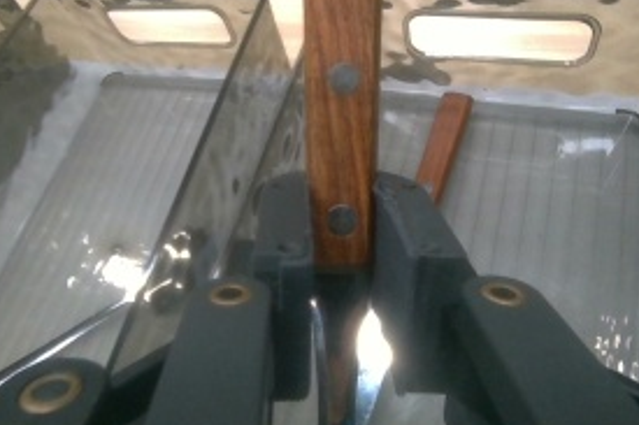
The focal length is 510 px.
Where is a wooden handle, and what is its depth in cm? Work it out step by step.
Location: (347, 214)
Edge pixels: (305, 83), (377, 83)
Size in pixels = 377 - 305 = 72 px
True size ≈ 1.1 cm
Depth = focal length · true size / size in pixels = 510 · 1.1 / 72 = 7.8 cm
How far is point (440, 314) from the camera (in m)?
0.072
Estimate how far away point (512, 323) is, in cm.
6.2
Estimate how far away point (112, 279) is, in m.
0.278
